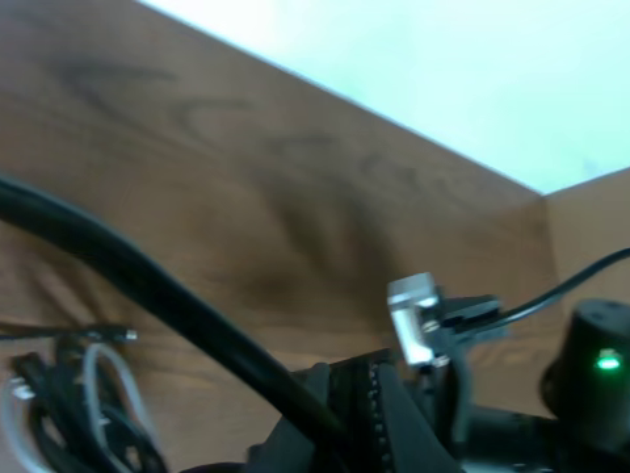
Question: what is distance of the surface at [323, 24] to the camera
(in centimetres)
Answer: around 44.8 centimetres

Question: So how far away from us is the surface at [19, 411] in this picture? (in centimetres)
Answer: around 29.3 centimetres

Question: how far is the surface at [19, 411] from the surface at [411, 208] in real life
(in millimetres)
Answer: around 481 millimetres

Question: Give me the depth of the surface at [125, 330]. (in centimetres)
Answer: around 34.3 centimetres

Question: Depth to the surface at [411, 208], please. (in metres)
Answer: around 0.606 metres

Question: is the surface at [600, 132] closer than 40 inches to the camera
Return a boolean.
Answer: true

